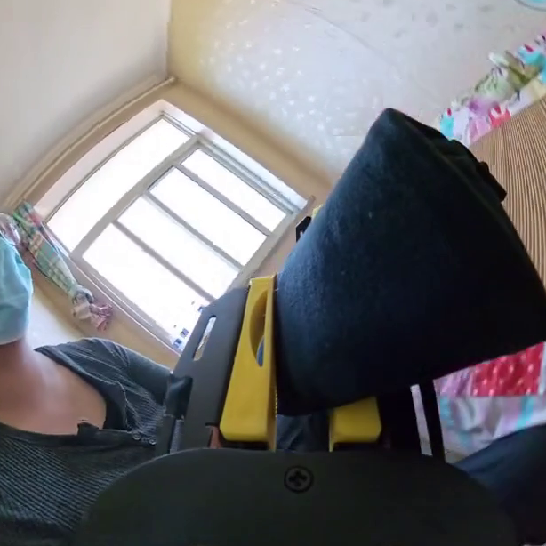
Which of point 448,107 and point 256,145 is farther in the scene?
point 256,145

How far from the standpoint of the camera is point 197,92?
2285 mm

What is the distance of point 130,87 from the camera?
1.944 meters

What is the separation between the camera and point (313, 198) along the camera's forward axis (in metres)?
2.313

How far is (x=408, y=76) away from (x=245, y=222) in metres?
1.776

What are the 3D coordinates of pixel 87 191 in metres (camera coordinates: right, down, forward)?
(-1.770, -0.784, 1.955)

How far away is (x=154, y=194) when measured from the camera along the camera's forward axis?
2.140 m

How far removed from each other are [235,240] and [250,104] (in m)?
1.318

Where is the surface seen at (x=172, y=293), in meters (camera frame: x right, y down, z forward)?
(-0.827, 0.155, 1.951)

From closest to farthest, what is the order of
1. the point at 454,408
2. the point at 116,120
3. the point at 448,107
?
1. the point at 454,408
2. the point at 448,107
3. the point at 116,120

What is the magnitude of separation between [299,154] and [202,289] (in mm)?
1553

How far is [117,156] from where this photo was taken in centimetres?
213.7

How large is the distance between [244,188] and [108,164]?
142.6 centimetres

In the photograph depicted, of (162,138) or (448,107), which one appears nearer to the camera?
(448,107)

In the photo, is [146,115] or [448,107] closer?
[448,107]

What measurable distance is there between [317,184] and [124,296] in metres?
2.019

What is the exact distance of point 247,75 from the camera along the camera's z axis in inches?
71.19

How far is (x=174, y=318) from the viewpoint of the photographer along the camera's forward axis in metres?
1.894

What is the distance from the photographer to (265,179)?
2.401 meters

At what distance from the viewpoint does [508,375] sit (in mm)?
208

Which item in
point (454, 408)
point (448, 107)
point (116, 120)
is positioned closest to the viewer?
point (454, 408)

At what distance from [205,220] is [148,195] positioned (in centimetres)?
59.1

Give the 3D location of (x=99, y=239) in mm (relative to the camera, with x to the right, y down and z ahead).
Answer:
(-1517, -304, 1886)
